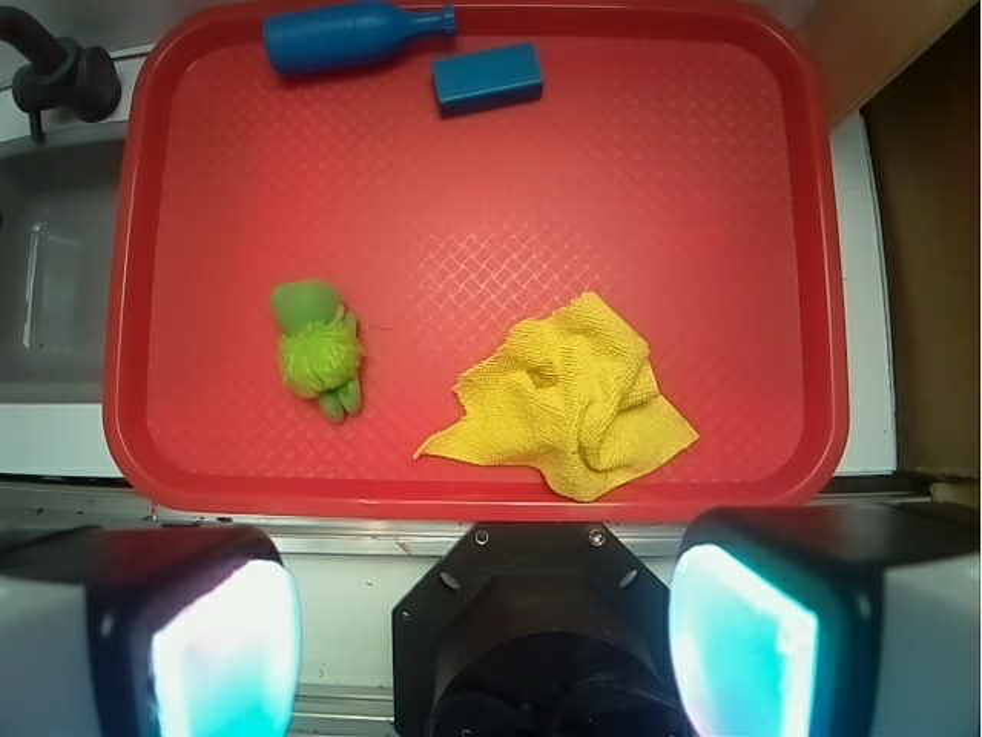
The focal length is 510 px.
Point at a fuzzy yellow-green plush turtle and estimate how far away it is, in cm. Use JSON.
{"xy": [318, 350], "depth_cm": 26.7}
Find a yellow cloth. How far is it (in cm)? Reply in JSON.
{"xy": [568, 403], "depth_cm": 25.4}
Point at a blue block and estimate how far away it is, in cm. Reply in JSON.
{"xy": [487, 79], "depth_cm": 29.5}
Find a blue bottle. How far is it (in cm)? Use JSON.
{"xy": [356, 34], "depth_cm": 29.0}
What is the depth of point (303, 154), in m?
0.30
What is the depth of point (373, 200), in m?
0.30
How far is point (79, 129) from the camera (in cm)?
32.6
